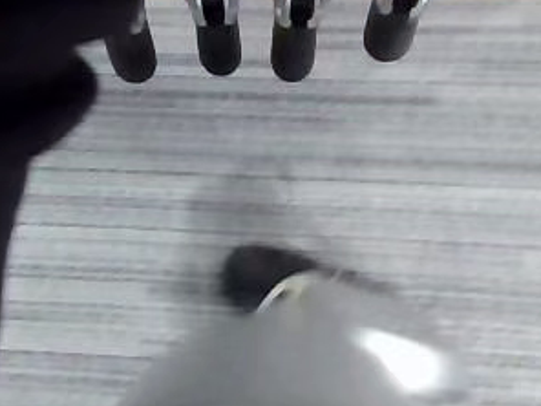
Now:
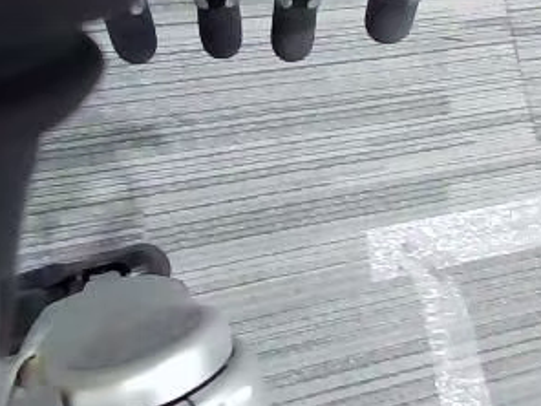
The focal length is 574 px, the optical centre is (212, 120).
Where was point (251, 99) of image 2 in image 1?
[430, 274]
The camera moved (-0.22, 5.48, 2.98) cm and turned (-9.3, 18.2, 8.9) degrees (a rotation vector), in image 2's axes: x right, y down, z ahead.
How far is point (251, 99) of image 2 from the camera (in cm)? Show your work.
In image 1: (430, 274)
Lens distortion: small
Without the rotation = (430, 274) rotated by (9.3, -18.2, -8.9) degrees = (248, 152)
Parallax in y = 152 - 99 = 53 px
Pixels from centre = 152 - 120 = 32 px
Depth = (focal length * move down - pixels from centre * move ahead) / parallax = (574 * 5.48 - 32 * 2.98) / 53 = (3145.52 - 95.36) / 53 = 3050.16 / 53 = 57.6 cm
